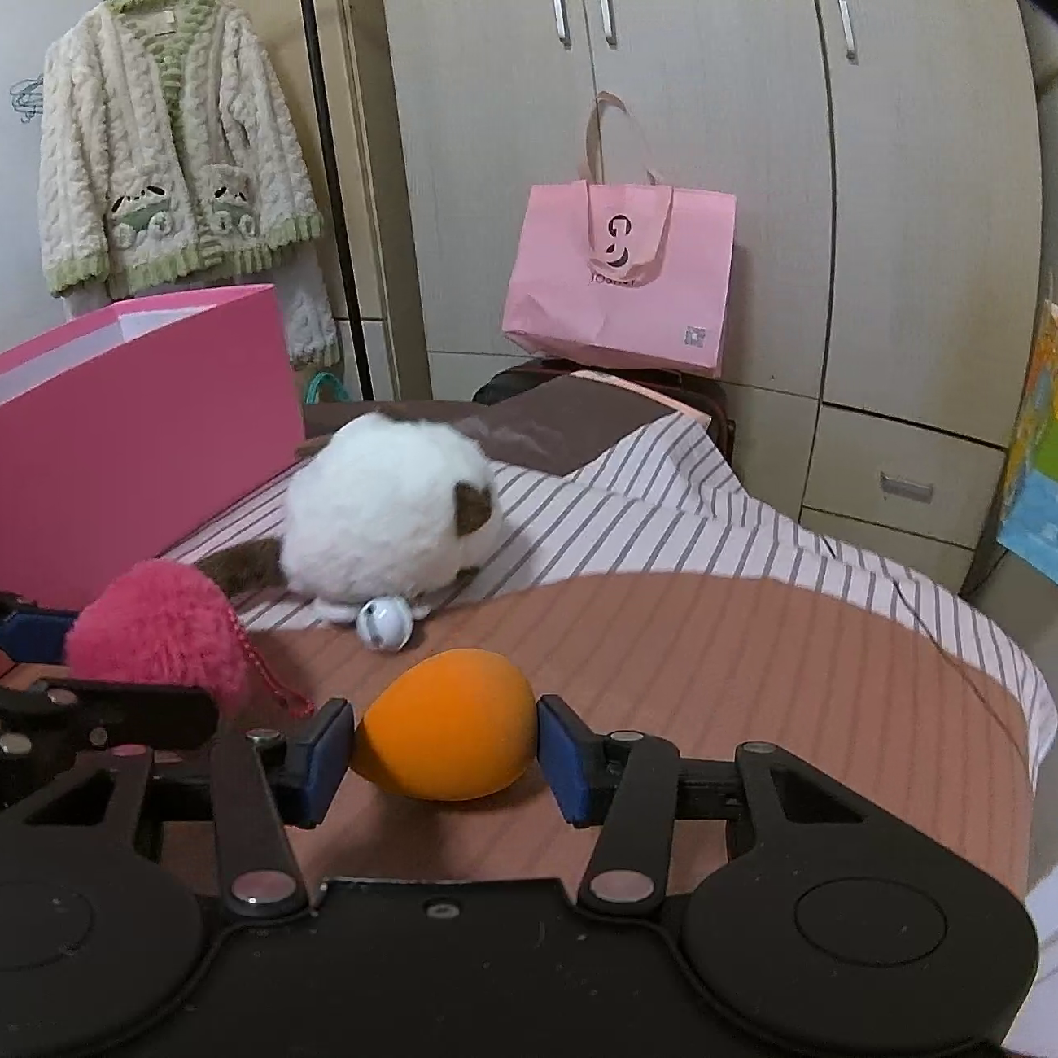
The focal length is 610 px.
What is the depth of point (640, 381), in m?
0.768
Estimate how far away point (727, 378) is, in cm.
82.3
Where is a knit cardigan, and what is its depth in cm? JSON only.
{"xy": [173, 155], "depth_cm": 82.6}
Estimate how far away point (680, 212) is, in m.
0.649
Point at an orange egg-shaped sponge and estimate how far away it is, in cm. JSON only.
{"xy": [446, 725], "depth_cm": 13.0}
